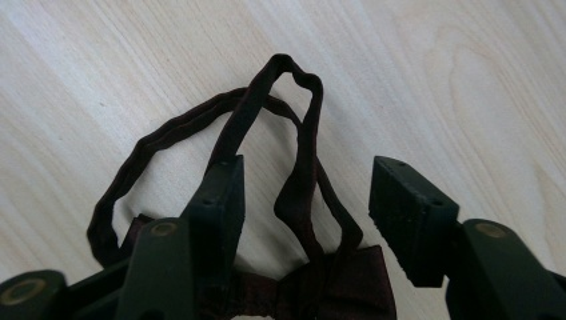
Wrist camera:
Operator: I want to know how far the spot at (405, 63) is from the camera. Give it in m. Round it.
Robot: 0.13
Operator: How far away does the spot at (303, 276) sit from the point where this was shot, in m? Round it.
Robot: 0.13
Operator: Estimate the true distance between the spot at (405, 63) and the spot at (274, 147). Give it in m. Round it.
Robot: 0.07
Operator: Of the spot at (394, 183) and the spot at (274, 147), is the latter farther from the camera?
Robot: yes
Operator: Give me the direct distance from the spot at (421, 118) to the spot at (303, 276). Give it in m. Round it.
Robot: 0.09
